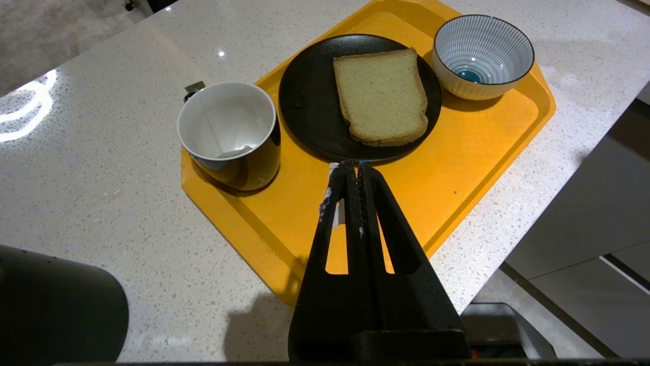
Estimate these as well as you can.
Is the mug closer to the image's right edge than to its left edge? No
To put the mug at the image centre by turning the camera, should the camera turn right or left? Left
